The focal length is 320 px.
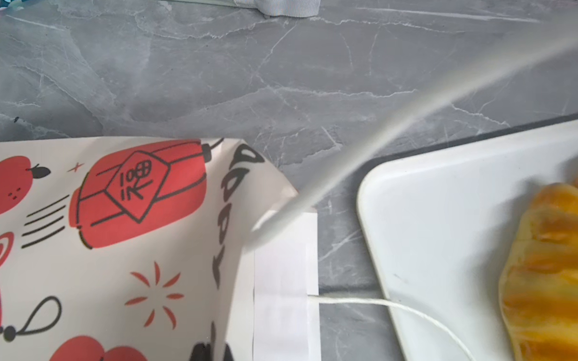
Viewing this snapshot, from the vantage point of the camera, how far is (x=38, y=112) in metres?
0.292

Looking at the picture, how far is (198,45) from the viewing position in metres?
0.333

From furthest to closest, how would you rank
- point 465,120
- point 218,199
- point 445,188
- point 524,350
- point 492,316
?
point 465,120 > point 445,188 > point 492,316 > point 524,350 > point 218,199

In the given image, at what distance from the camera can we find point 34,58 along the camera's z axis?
0.316 meters

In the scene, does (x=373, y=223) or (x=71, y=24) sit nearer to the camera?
(x=373, y=223)

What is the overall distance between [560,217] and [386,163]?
10.7cm

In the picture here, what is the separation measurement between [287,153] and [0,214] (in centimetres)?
21.9

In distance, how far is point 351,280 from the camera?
0.262 metres

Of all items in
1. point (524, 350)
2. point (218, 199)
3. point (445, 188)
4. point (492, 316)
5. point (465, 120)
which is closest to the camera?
point (218, 199)

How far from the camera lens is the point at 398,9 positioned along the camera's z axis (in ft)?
1.187

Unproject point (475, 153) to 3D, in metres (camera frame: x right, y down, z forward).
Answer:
(0.144, -0.021, 0.301)

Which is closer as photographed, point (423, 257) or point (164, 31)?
point (423, 257)

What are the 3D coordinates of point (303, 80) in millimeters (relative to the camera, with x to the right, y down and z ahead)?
(11, -91, 324)

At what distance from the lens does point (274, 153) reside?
0.971ft

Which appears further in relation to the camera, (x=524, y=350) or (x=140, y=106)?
(x=140, y=106)

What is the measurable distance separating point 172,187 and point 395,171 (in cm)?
19.6

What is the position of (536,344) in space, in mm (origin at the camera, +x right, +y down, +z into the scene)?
(143, 92, 233)

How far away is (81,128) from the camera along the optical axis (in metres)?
0.289

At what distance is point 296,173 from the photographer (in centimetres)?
29.0

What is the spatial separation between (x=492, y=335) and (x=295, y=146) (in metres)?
0.186

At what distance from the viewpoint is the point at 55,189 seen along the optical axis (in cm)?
16.2

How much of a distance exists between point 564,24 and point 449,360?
303 mm

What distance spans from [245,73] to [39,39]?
0.834ft
